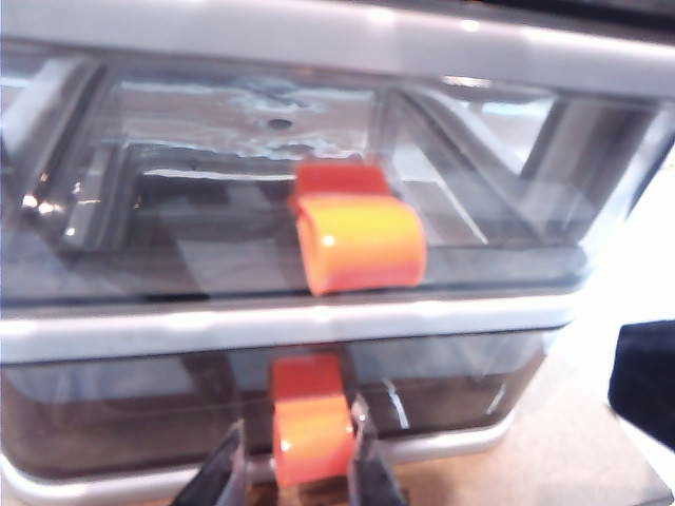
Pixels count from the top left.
depth to the spot at pixel [232, 211] = 10.2 cm.
d(the spot at pixel [84, 305], the spot at pixel [76, 81]) = 4.9 cm.
sensor-to-spot at pixel [76, 81] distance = 8.0 cm.
viewer distance to the spot at pixel [199, 306] = 10.5 cm.
dist the spot at pixel [307, 214] to the spot at pixel [338, 178] = 1.1 cm.
